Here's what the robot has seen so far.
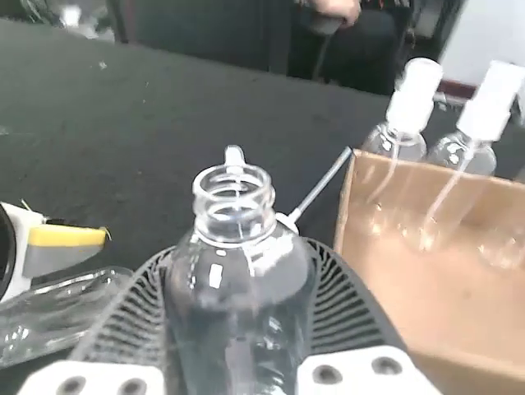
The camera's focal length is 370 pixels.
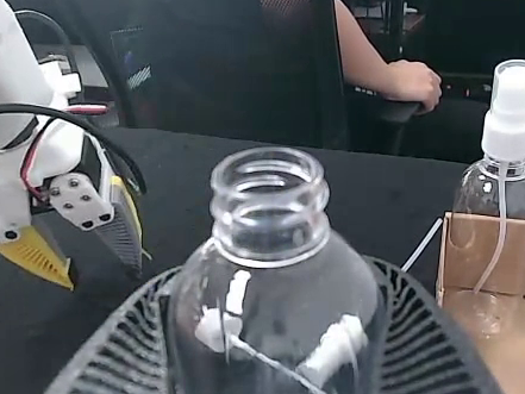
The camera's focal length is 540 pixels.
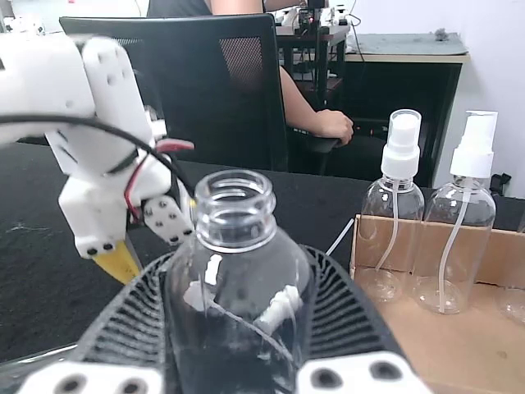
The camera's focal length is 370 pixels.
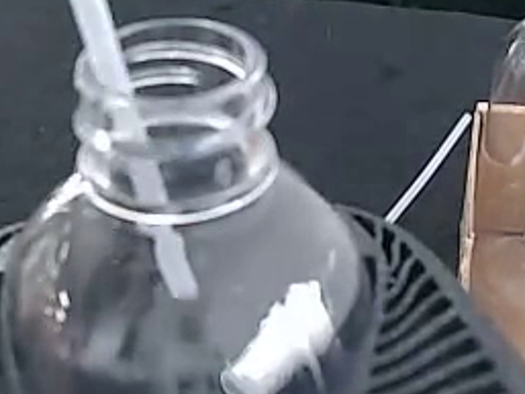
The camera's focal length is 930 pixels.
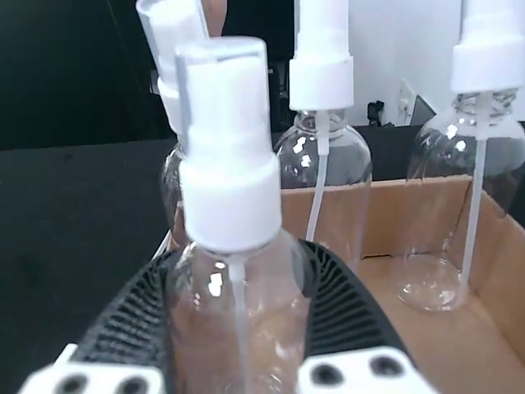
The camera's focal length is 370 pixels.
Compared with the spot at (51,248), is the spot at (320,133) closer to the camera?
Yes.
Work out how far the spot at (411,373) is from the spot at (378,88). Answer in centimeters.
186.2cm.
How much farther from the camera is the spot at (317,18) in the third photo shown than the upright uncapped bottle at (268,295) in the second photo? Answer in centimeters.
140.6cm.
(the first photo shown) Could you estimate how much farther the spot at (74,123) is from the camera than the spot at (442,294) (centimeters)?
12.2cm.
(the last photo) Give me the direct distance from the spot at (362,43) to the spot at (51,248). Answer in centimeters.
178.8cm.
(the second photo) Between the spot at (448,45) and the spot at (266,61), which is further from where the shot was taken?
The spot at (448,45).
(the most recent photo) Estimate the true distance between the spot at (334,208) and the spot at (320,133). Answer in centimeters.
3.2cm.
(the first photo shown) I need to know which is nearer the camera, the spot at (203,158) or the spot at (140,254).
The spot at (140,254).
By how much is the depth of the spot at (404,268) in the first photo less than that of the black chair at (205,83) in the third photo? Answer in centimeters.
42.5cm.
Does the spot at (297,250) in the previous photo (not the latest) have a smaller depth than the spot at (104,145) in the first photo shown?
Yes.
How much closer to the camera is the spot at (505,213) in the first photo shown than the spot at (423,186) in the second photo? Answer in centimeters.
13.6cm.
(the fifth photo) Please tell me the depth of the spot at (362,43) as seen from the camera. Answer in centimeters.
173.6cm.
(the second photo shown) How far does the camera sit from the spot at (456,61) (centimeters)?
194.4cm.
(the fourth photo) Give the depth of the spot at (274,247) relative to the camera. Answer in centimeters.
10.4cm.
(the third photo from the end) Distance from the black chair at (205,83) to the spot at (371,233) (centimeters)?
55.7cm.
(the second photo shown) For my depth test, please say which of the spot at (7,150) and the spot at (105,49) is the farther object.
The spot at (105,49).
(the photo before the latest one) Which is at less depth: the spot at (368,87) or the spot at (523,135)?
The spot at (523,135).
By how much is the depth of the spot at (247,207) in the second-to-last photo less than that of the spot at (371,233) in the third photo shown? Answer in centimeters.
19.2cm.
